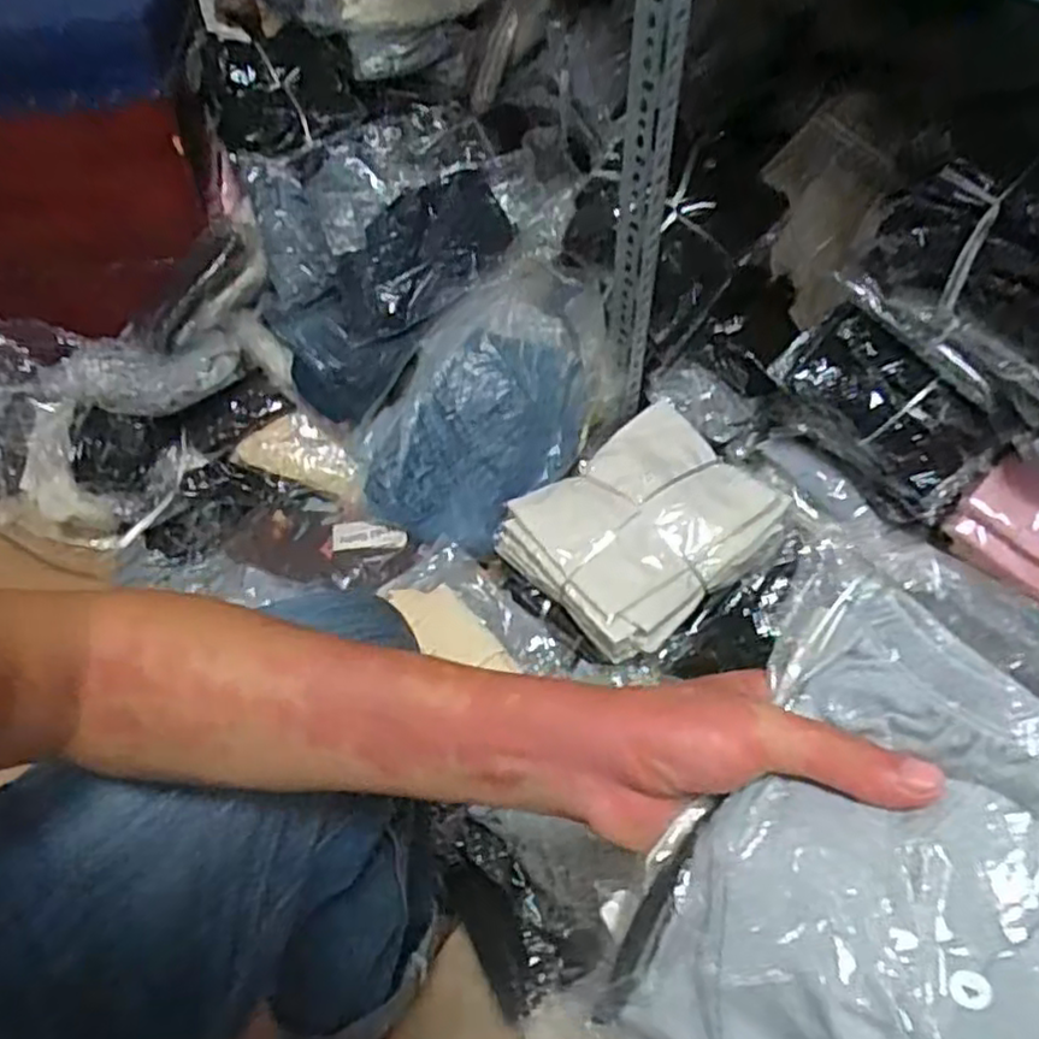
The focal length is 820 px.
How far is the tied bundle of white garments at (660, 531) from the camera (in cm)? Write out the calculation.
Edge pixels: (587, 639), (768, 481)
Real size ≈ 28.3 cm
Apparent size = sqrt((768 - 587)^2 + (639 - 481)^2) = 240 px
Depth = focal length * real size / apparent size = 820 * 28.3 / 240 = 96.7 cm
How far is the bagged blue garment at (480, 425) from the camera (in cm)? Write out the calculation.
Edge pixels: (580, 281), (409, 536)
Real size ≈ 38.6 cm
Apparent size = sqrt((580 - 409)^2 + (536 - 281)^2) = 307 px
Depth = focal length * real size / apparent size = 820 * 38.6 / 307 = 103.1 cm
